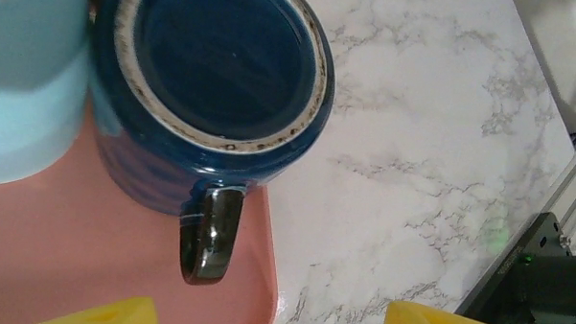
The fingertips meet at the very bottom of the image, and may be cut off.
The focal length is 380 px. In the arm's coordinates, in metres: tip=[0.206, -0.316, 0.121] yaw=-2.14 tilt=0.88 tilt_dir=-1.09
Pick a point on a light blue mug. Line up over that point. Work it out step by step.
Light blue mug: at (11, 69)
Going straight down, the gripper lands at: (159, 300)
Error right in the image ≈ -0.065 m
Error up in the image ≈ 0.061 m
Image right, in the arm's axes = (cos(yaw), sin(yaw)) = (cos(-2.14), sin(-2.14)) = (-0.539, -0.842)
Image up, in the arm's axes = (-sin(yaw), cos(yaw)) = (0.842, -0.539)
Move = error right × image right + error up × image up = -0.065 × (-0.539, -0.842) + 0.061 × (0.842, -0.539) = (0.086, 0.022) m
Goal = tip + move = (0.206, -0.316) + (0.086, 0.022) = (0.292, -0.294) m
Distance to move = √(0.086² + 0.022²) = 0.089 m
Already lined up (within 0.02 m)? 0.089 ≥ 0.02, so no
